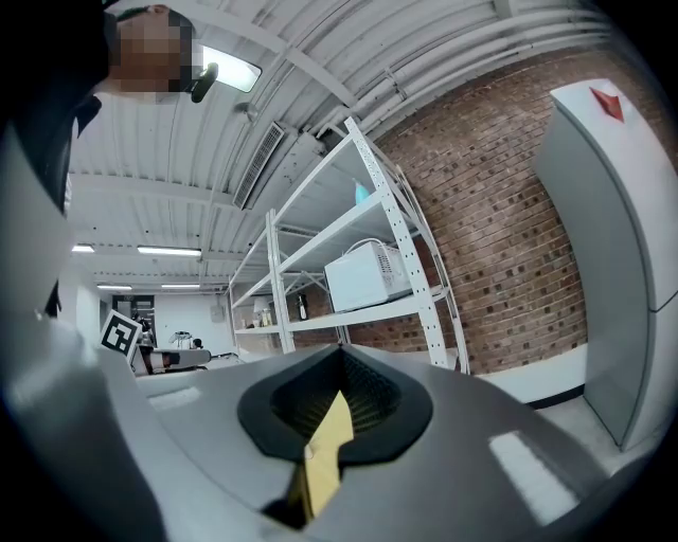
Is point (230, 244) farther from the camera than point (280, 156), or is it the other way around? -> point (230, 244)
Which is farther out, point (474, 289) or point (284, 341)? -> point (284, 341)
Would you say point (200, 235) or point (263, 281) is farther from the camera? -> point (200, 235)
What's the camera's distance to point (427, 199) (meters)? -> approximately 1.04 meters
